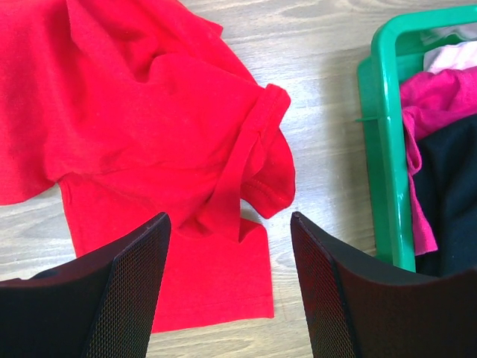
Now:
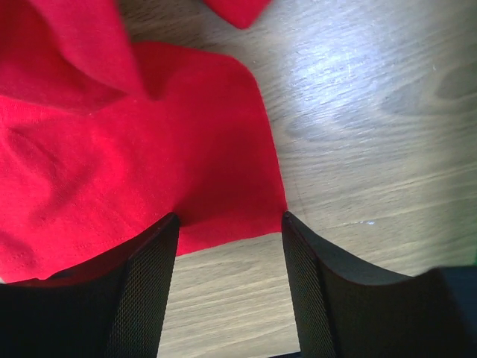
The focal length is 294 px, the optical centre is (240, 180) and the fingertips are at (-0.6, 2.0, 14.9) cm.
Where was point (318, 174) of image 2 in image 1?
[291, 285]
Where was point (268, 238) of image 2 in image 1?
[261, 322]
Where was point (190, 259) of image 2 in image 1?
[211, 334]
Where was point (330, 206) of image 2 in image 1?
[297, 305]
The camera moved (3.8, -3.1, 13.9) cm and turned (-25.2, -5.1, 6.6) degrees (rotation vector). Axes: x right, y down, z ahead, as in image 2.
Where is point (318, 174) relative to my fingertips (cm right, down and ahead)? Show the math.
In image 1: (291, 285)
Lens distortion: small
With the camera's turn undone = (291, 285) rotated by (25.2, 5.1, -6.6) degrees = (320, 145)
Shift in y = 145 - 174 = -29 px
Pixels from centre = 145 - 180 = -35 px
Depth = (focal length · move down - pixels from centre · move ahead) / shift = (294 · (-3.1) - (-35) · 13.9) / (-29) = (-911.4 - (-486.5)) / (-29) = -424.9 / (-29) = 14.7 cm
Right of the camera = (x - centre x) · depth / focal length = (318 - 240) · 14.7 / 294 = 3.9 cm
Down from the camera = (y - centre y) · depth / focal length = (174 - 180) · 14.7 / 294 = -0.3 cm
From the fingertips = (right, down, depth) - fingertips = (3.9, -0.3, 14.7) - (-0.6, 2.0, 14.9) = (4.5, -2.3, -0.2) cm
Is that point where the fingertips would close? no
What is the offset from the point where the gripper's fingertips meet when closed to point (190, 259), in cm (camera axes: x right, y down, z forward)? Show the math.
In image 1: (211, 334)
Lens distortion: small
With the camera's turn undone = (211, 334) rotated by (25.2, 5.1, -6.6) degrees = (248, 193)
Shift in y = 193 - 259 = -66 px
Pixels from centre = 193 - 180 = 13 px
Depth = (focal length · move down - pixels from centre · move ahead) / shift = (294 · (-3.1) - 13 · 13.9) / (-66) = (-911.4 - 180.7) / (-66) = -1092.1 / (-66) = 16.5 cm
Right of the camera = (x - centre x) · depth / focal length = (190 - 240) · 16.5 / 294 = -2.8 cm
Down from the camera = (y - centre y) · depth / focal length = (259 - 180) · 16.5 / 294 = 4.4 cm
From the fingertips = (right, down, depth) - fingertips = (-2.8, 4.4, 16.5) - (-0.6, 2.0, 14.9) = (-2.2, 2.4, 1.6) cm
Is that point where the fingertips would close? no
